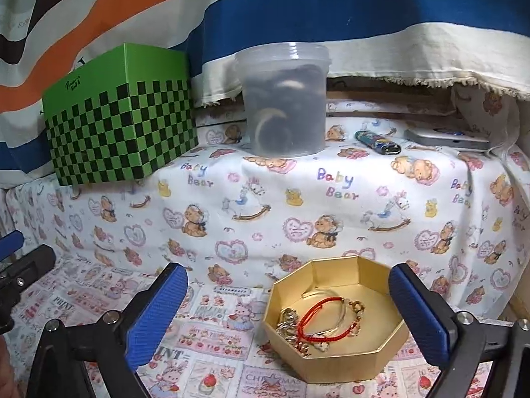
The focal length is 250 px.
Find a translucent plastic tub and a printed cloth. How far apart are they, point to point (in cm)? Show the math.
Translucent plastic tub: pixel (283, 78), depth ≈ 19.4 cm
Printed cloth: pixel (412, 4), depth ≈ 14.2 cm
Offset across the image ≈ 12.6 cm
Depth offset = 19.4 − 14.2 = 5.2 cm
Straight-line distance = √(offset across the image² + depth offset²) = √(12.6² + 5.2²) = 13.6 cm
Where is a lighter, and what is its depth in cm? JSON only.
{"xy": [383, 145], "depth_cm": 21.1}
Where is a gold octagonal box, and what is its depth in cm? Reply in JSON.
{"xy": [356, 358], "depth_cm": 12.8}
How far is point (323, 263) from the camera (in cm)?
24.0
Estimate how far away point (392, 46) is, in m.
0.201
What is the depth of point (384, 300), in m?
0.214
